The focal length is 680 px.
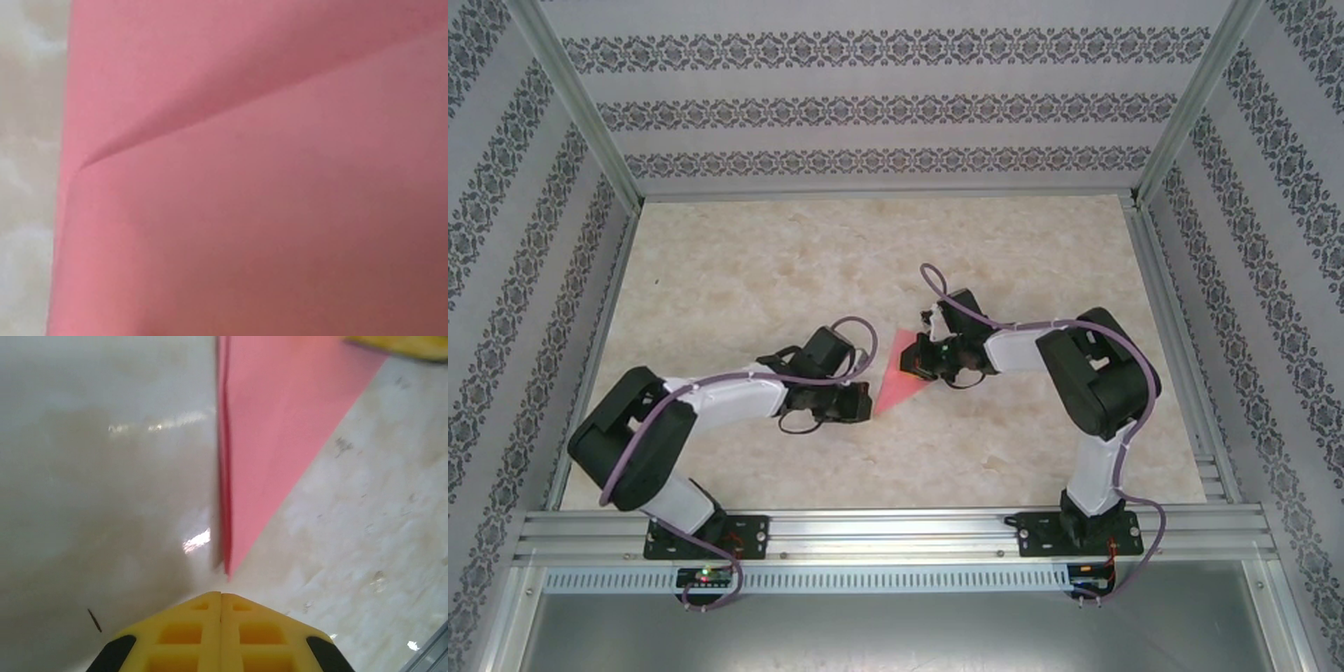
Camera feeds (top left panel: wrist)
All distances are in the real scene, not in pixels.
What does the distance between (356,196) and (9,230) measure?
2.44 inches

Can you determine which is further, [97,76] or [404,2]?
[97,76]

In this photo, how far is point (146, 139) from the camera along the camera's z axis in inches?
3.17

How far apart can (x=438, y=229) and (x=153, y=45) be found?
3.6 centimetres

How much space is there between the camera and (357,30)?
0.062m

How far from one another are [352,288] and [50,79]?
4.8 cm

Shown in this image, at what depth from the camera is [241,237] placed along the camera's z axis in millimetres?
75

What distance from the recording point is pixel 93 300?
93mm

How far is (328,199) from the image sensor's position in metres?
0.067

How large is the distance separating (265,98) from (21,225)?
52 millimetres

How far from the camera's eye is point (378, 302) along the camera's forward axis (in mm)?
67

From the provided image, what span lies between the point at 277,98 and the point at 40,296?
0.056m

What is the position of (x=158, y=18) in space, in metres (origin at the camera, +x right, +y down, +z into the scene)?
(-0.007, -0.017, 0.075)

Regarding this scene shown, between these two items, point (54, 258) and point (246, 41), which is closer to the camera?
point (246, 41)

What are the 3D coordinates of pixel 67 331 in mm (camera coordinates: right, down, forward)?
(-23, 24, 99)

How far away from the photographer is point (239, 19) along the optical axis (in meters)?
0.069

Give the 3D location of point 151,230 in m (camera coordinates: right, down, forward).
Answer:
(-0.009, 0.008, 0.083)

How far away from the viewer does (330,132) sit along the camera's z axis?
0.216ft

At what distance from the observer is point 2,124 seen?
10.0cm

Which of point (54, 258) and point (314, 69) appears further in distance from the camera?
point (54, 258)

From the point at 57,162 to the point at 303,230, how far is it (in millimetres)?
39
